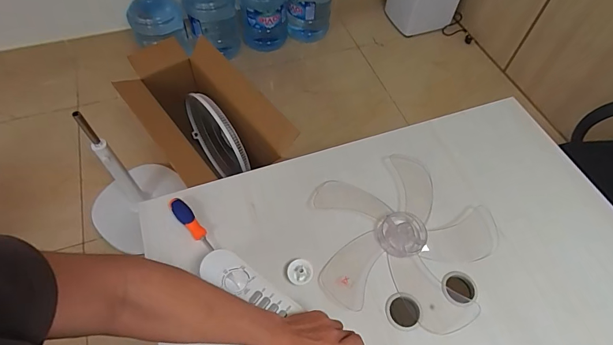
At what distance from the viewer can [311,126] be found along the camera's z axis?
6.713ft

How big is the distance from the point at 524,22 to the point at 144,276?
2.119m

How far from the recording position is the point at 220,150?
1635 millimetres

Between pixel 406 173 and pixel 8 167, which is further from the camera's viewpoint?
pixel 8 167

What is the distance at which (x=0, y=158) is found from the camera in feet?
5.383

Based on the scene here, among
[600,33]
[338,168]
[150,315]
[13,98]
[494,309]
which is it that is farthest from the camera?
[13,98]

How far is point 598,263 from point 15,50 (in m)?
2.340

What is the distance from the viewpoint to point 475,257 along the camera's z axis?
2.474 feet

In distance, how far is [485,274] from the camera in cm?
73.4

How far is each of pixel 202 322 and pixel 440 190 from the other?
23.36 inches

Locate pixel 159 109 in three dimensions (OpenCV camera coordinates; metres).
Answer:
(-0.563, -0.239, 1.415)

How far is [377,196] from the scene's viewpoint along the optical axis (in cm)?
82.0

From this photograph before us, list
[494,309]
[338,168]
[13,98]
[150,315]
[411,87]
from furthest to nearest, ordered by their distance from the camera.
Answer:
[411,87]
[13,98]
[338,168]
[494,309]
[150,315]

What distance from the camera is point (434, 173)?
0.854 m

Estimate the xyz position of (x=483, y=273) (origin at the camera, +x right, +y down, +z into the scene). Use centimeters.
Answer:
(35.1, 20.0, 73.6)

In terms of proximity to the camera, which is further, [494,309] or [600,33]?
[600,33]

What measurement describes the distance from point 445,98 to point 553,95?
498 millimetres

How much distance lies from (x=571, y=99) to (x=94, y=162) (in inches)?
89.18

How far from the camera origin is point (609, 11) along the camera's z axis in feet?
4.776

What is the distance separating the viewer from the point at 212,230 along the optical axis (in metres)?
0.770

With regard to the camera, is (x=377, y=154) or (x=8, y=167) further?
(x=8, y=167)

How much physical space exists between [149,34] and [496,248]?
5.663ft

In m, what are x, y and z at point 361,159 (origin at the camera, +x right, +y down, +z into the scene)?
(0.129, -0.030, 0.868)
